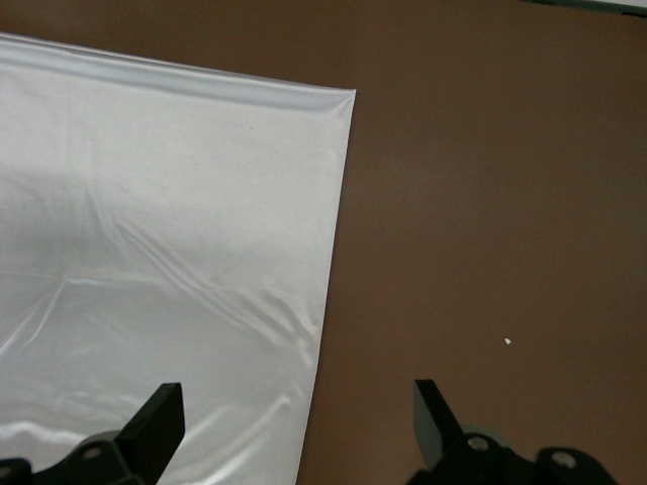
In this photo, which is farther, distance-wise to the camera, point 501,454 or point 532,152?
point 532,152

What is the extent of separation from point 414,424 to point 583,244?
0.47 m

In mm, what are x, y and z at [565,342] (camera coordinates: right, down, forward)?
(313, 128, 506)

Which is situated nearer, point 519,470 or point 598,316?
point 519,470

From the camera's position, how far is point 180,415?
147mm

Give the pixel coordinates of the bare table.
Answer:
(485, 202)

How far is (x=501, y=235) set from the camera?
0.49m

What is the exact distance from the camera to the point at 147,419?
12.0 cm

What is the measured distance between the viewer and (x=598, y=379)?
20.12 inches

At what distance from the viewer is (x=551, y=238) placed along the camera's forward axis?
0.49 m

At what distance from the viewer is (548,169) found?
0.49 m

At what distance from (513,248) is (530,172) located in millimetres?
97

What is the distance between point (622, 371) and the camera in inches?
20.16

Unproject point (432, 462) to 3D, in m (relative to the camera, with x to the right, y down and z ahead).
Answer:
(0.032, 0.067, 0.118)

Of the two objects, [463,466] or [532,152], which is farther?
[532,152]

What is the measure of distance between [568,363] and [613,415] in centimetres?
9.6

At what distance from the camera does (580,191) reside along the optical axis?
0.49 metres

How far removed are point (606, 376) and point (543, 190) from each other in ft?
0.86
